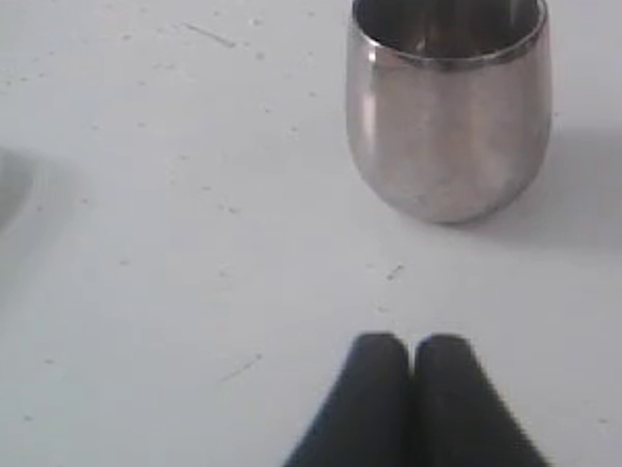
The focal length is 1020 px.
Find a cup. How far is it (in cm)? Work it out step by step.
Location: (446, 38)
Edges: (347, 93), (550, 93)
Span in the image = 550 - 347 = 203 px
Physical span ≈ 6.8 cm
Depth = focal length * physical span / span in the image = 1020 * 6.8 / 203 = 34.2 cm
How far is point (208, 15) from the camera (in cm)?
47.8
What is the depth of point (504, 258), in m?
0.344
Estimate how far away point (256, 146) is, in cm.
39.7
